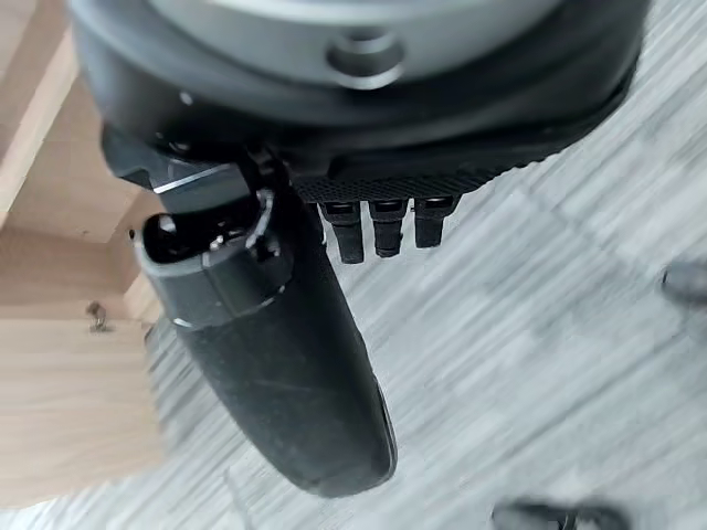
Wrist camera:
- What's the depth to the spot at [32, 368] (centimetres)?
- 74.7 cm
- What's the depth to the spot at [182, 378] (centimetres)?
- 96.1 cm
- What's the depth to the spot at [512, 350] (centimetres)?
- 53.8 cm
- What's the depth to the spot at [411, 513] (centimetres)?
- 59.7 cm
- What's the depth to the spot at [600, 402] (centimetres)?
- 47.4 cm
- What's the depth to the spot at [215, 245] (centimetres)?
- 5.7 cm
